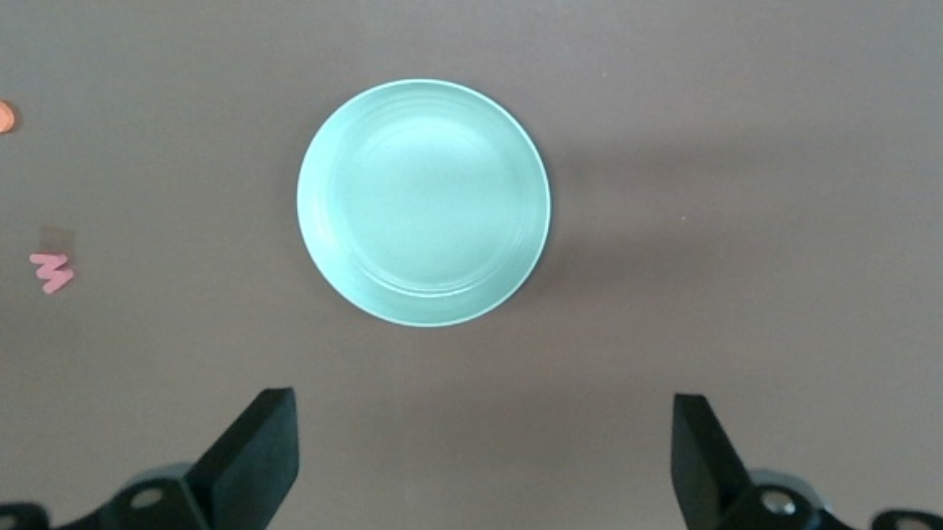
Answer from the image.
For alignment with the green plate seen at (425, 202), the direction of travel is left.
The remaining forward travel before the fingers are even with the green plate is 36 cm.
